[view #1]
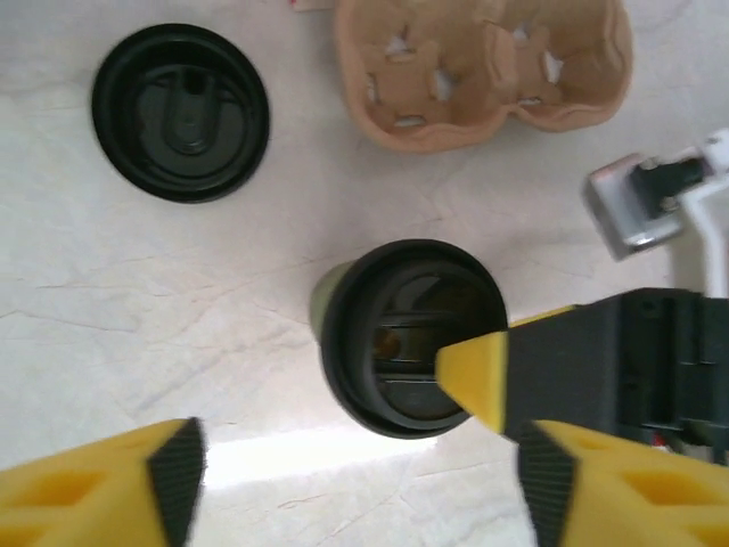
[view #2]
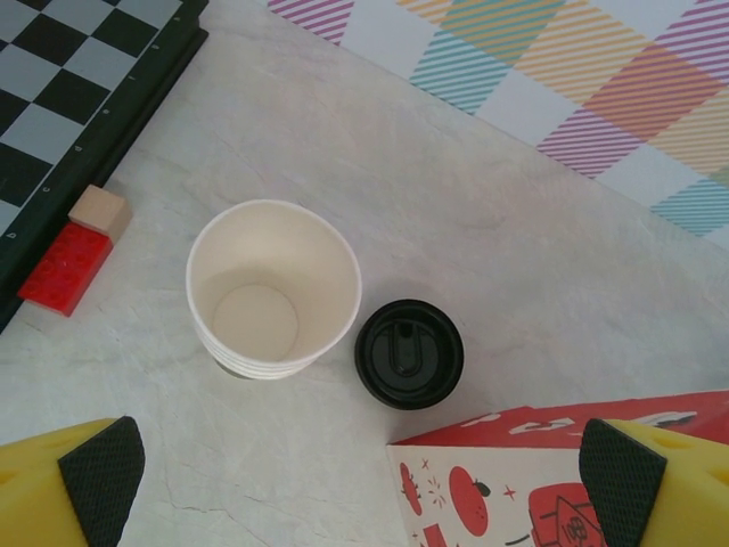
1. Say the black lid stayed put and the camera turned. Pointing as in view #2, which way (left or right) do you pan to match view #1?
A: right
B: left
A: right
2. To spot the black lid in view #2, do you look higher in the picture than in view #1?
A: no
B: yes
A: no
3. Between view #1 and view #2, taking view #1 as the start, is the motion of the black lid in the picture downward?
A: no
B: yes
B: yes
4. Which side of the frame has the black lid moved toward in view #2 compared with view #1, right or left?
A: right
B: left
A: right
